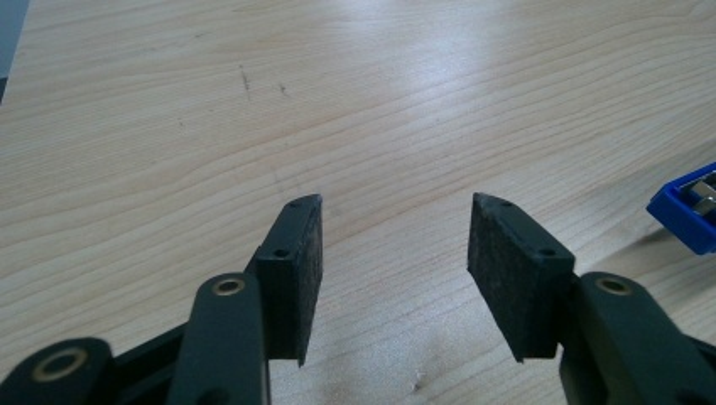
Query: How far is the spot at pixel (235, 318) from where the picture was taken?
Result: ~6.1 cm
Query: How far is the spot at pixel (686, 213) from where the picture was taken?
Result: ~12.1 cm
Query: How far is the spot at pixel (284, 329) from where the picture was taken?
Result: ~7.6 cm
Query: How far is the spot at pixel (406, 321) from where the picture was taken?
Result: ~14.0 cm
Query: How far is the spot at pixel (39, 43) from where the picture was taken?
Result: ~27.7 cm
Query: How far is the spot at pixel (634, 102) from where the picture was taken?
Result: ~20.8 cm
